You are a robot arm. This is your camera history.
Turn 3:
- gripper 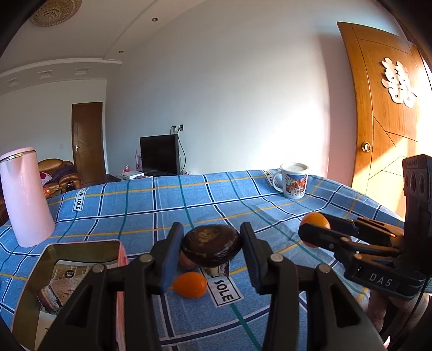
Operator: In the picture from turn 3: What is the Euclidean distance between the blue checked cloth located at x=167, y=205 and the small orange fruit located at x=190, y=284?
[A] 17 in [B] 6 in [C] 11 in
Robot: [C] 11 in
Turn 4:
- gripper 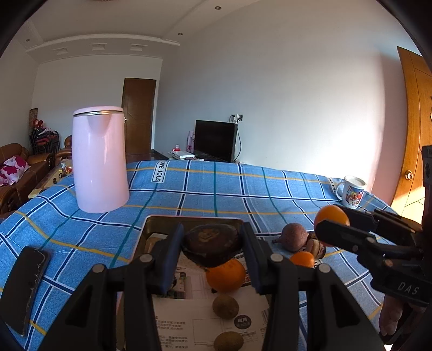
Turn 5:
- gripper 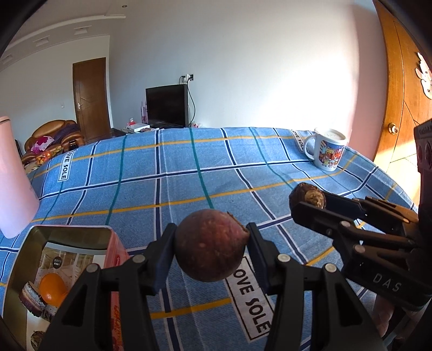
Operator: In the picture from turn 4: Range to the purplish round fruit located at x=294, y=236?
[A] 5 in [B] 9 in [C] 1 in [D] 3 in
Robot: [B] 9 in
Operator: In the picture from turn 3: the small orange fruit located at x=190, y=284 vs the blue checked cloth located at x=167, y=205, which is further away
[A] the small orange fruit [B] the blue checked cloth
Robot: [B] the blue checked cloth
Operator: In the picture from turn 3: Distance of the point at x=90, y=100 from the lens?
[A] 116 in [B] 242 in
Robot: [A] 116 in
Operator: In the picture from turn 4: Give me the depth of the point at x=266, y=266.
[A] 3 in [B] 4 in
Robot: [A] 3 in
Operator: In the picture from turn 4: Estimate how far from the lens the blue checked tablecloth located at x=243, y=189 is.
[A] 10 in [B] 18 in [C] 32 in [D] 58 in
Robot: [B] 18 in
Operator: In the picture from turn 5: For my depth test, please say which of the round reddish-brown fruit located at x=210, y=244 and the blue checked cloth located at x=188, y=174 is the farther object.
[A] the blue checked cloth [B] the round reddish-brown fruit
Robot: [A] the blue checked cloth
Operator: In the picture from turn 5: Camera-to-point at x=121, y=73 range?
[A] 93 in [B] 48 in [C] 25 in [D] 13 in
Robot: [A] 93 in
